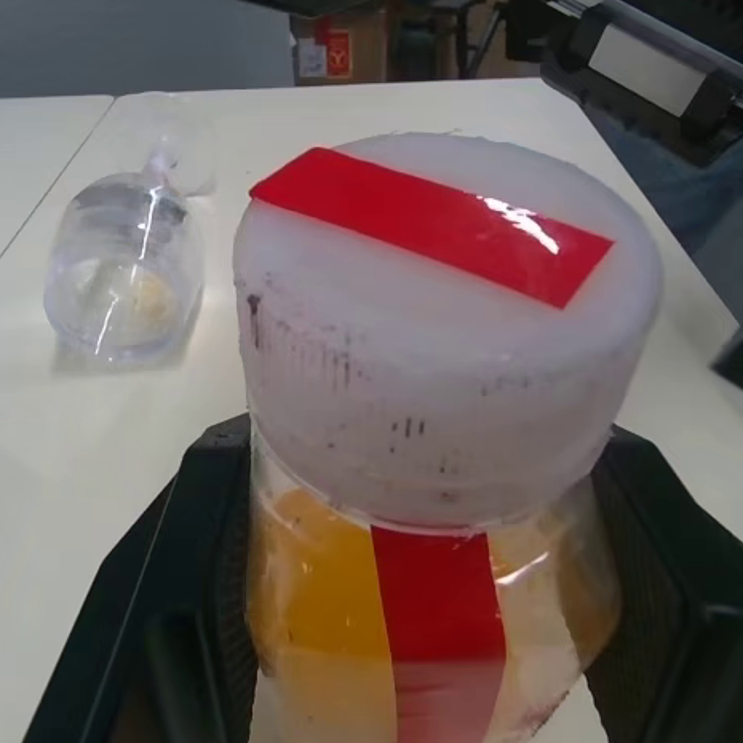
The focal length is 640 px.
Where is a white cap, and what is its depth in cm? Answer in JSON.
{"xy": [499, 398], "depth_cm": 5.5}
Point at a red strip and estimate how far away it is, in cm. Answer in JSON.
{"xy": [534, 254], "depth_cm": 6.1}
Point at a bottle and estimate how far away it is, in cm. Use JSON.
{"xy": [435, 595], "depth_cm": 6.2}
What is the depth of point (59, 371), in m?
0.293
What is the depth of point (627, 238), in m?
0.063
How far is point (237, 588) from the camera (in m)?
0.067
